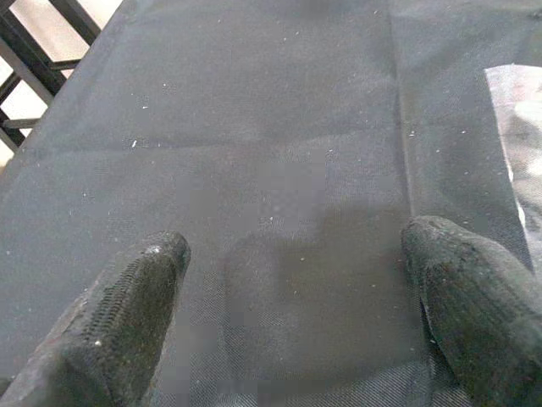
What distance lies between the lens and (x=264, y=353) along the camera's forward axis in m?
0.099

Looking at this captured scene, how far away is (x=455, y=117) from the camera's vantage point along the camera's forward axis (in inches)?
5.35

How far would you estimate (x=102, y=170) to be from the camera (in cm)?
16.5

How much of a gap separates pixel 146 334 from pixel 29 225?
11.4 cm

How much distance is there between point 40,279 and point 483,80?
0.196 meters

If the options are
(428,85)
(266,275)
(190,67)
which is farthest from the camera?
(190,67)

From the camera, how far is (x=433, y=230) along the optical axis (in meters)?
0.081

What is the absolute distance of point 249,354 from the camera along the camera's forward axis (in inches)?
3.97

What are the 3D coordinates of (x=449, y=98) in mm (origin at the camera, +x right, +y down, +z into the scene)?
(72, -44, 142)

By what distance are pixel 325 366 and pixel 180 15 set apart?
250mm

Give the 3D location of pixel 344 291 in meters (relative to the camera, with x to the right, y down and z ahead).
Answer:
(0.021, 0.027, 0.106)

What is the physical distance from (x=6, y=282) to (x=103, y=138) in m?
0.082

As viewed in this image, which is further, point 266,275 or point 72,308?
point 266,275

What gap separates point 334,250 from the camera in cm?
11.2

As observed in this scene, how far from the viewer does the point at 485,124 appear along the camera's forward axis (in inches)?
5.15

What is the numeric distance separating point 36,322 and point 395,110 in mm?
158

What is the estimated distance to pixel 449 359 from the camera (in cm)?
7.9

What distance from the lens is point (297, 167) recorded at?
0.459 ft

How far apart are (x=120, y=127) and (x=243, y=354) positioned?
139 mm

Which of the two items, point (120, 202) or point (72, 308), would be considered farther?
point (120, 202)

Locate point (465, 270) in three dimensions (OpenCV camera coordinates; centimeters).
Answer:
(3.9, 1.4, 7.0)

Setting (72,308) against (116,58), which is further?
(116,58)

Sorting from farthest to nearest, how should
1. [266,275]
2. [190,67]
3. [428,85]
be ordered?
[190,67] → [428,85] → [266,275]
